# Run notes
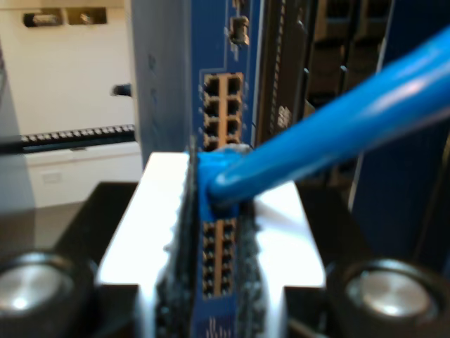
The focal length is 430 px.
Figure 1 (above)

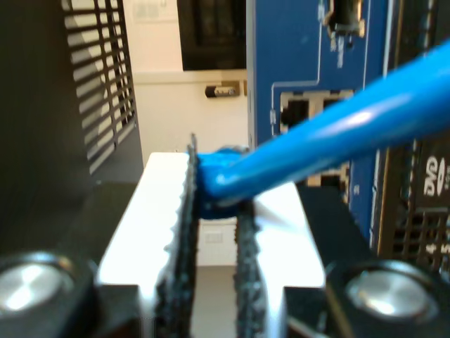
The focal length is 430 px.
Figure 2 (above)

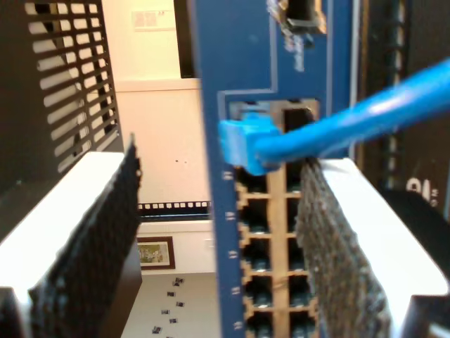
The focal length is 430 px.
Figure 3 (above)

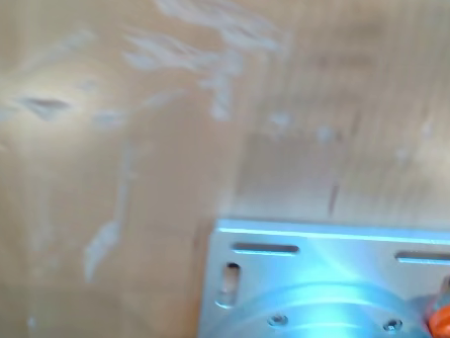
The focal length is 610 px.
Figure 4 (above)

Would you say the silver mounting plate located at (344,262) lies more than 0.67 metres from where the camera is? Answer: nope
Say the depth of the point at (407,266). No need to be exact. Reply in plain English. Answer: Estimated at 0.3 metres.
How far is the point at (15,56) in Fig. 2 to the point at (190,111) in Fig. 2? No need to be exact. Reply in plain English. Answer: I get 2.3 metres.
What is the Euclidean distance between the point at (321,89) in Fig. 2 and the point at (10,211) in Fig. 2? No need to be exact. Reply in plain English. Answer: Best guess: 0.2 metres.
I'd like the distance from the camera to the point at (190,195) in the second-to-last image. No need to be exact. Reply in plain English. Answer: About 2.5 metres.
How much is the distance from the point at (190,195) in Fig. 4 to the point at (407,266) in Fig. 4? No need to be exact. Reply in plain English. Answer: About 0.1 metres, straight-line.
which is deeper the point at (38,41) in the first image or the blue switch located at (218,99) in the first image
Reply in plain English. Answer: It's the point at (38,41) in the first image.
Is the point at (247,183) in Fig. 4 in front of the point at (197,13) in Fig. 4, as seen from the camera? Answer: nope
